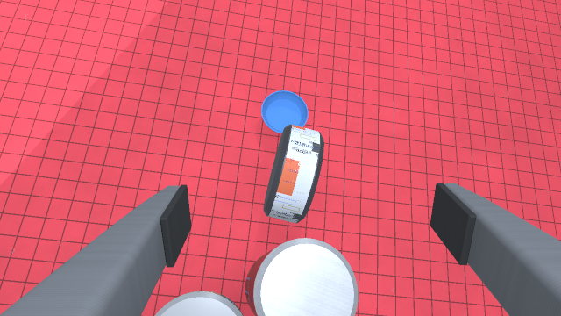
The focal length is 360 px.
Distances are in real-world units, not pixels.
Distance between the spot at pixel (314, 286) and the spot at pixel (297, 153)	106mm
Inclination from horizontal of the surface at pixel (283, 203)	54 deg
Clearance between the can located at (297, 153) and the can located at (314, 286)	21mm
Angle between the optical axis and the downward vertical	20 deg
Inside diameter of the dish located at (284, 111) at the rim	48mm
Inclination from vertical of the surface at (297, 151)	82 deg
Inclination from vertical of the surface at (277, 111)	90 deg
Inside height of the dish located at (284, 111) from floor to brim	8mm
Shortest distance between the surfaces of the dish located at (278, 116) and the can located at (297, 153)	17mm
